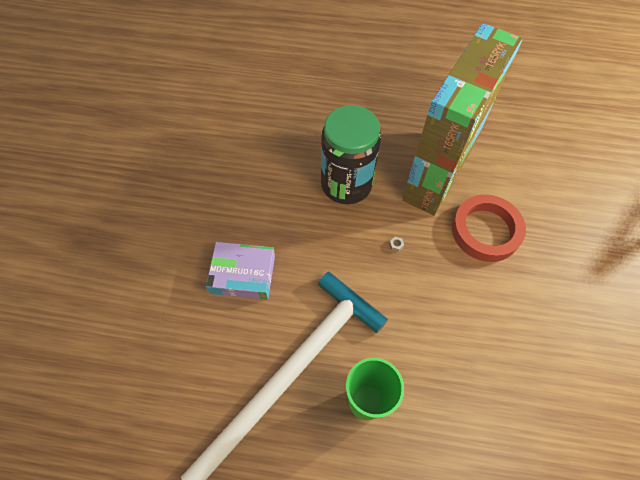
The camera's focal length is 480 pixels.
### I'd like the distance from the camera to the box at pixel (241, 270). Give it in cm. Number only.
69.9

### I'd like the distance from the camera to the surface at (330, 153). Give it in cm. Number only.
68.1

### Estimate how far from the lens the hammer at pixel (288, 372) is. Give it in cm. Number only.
63.6

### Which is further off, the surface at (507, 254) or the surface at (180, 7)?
surface at (180, 7)

